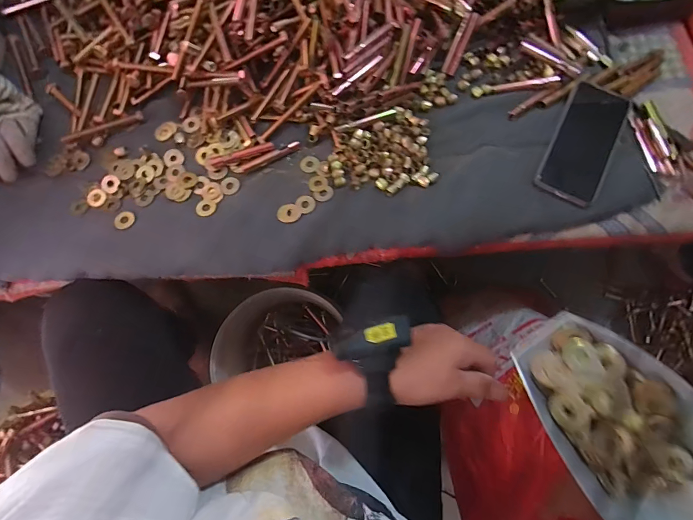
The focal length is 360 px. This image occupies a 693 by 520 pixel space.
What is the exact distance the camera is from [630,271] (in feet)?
2.82

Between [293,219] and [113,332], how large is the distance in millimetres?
302

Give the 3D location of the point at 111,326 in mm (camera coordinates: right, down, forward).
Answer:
(-325, 92, 497)

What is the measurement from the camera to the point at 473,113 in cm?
48.9

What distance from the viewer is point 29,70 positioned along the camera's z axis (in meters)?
0.51

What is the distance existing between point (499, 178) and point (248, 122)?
1.099ft

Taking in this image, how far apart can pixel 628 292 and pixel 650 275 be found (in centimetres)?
6.1

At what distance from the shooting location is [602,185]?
17.58 inches

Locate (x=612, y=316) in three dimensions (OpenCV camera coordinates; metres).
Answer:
(0.662, 0.142, 0.895)

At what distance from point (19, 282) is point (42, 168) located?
153 mm

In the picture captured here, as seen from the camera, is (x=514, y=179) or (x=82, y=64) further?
(x=82, y=64)

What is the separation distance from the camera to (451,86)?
506 mm

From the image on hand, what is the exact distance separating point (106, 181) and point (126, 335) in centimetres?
21.5

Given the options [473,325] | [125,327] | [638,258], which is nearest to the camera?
[125,327]

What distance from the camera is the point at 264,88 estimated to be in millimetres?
489

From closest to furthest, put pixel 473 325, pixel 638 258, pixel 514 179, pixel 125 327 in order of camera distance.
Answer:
pixel 514 179 < pixel 125 327 < pixel 473 325 < pixel 638 258

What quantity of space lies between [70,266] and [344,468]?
419mm

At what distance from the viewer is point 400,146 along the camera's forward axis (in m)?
0.46

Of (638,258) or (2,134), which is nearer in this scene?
(2,134)

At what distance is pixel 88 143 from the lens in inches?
19.14

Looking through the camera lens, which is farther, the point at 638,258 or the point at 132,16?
the point at 638,258

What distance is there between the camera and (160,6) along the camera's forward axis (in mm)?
482

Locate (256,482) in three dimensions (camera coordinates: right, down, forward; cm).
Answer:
(-8.1, 20.1, 32.5)
